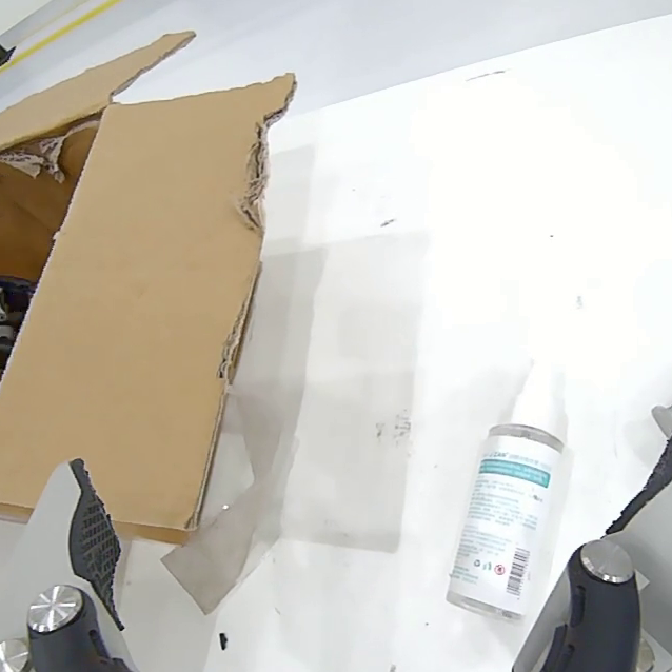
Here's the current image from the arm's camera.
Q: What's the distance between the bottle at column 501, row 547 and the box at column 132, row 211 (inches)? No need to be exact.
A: 10 in
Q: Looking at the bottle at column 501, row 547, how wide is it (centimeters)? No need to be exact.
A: 4 cm
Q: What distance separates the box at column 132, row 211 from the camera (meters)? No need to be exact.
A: 0.25 m
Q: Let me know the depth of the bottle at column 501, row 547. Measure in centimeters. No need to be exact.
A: 24 cm
